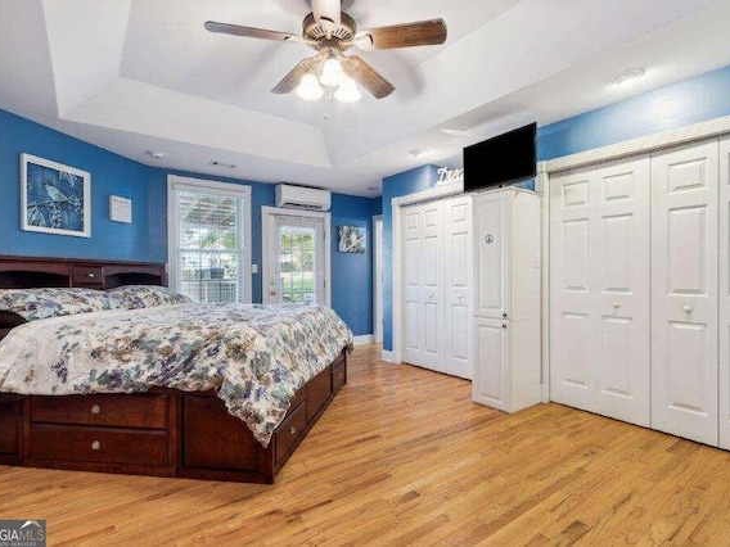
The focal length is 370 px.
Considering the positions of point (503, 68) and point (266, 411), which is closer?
point (266, 411)

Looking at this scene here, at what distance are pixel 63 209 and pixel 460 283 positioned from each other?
12.9 feet

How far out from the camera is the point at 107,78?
120 inches

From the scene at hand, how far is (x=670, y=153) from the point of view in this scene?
2559 mm

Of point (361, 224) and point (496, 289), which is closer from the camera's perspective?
point (496, 289)

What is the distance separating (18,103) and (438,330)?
14.0ft

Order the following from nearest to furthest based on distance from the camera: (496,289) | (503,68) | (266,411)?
(266,411)
(503,68)
(496,289)

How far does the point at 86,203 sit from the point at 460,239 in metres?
3.80

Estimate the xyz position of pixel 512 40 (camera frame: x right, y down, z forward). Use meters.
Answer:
(1.00, -1.58, 2.50)

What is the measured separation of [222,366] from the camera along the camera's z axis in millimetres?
2023

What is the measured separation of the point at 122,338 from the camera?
7.14 ft

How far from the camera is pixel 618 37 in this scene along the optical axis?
2065mm

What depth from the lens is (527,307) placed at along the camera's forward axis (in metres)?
3.18

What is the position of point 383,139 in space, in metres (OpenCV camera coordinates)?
(0.19, -1.35, 3.75)

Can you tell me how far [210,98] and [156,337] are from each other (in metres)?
2.51

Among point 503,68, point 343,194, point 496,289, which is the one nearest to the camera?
point 503,68

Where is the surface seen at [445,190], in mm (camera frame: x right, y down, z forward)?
(908, -934, 4175)

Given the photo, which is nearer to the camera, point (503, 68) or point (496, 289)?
point (503, 68)

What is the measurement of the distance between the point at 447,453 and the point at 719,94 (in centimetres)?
289

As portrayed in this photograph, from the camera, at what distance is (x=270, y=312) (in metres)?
3.02

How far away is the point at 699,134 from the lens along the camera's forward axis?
2364 mm

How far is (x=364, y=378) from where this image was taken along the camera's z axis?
415 centimetres

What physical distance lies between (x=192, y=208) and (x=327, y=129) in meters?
1.97
